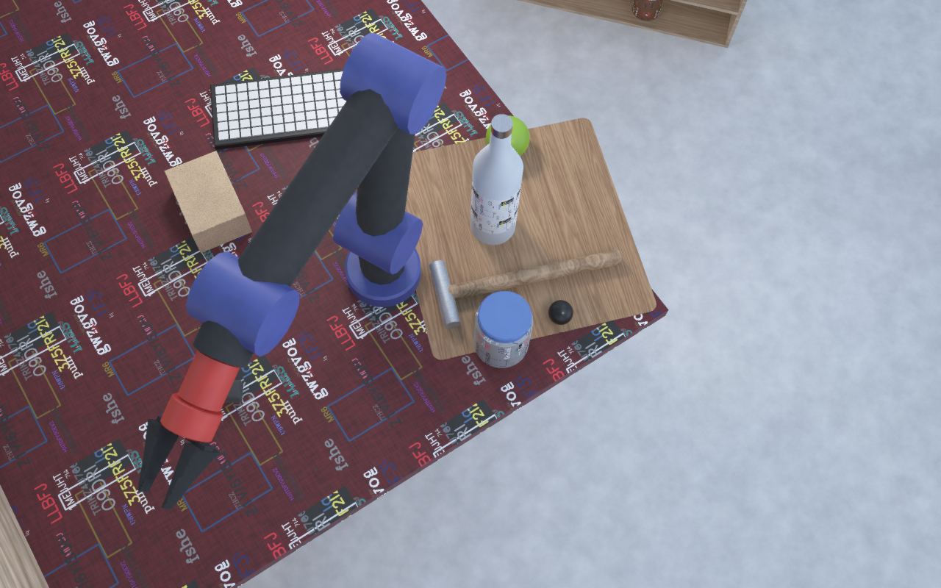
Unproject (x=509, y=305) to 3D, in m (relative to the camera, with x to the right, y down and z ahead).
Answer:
(0.059, 0.017, 1.483)

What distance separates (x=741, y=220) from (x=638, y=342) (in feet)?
1.50

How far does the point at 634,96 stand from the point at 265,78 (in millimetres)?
1305

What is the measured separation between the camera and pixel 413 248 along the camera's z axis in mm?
1519

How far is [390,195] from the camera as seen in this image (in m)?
1.38

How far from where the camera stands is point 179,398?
3.947 ft

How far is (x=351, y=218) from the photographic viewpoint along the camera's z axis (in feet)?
4.77

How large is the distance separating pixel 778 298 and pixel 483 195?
127.2 cm

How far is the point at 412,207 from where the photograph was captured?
1.68 metres

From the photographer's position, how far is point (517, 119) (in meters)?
1.68

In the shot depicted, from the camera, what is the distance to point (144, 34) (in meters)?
1.81

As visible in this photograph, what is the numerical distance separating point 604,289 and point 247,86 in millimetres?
722

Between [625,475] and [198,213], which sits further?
[625,475]

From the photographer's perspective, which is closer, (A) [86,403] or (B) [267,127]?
(A) [86,403]

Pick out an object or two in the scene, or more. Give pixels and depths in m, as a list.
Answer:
- box (208,201): 1.605 m
- bottle (496,186): 1.482 m

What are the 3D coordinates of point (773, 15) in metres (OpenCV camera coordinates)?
(0.881, -0.808, 2.895)

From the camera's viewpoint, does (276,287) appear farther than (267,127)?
No

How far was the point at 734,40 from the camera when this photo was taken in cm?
285.5
